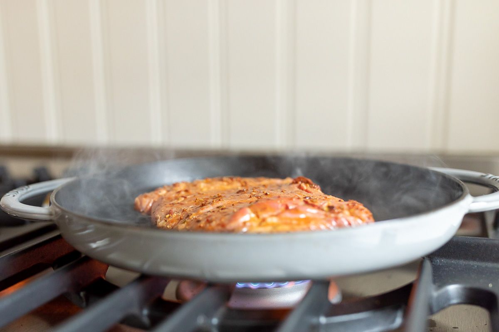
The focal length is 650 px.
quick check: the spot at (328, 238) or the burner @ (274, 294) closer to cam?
The spot at (328, 238)

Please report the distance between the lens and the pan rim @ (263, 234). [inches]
Approximately 16.0 in

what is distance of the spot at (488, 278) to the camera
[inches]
Approximately 19.0 in

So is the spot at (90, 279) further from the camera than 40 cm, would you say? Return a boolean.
True

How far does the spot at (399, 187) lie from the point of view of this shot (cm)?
Approximately 63.4 cm

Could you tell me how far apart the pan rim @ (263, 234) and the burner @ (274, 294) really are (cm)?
Approximately 10.7 cm

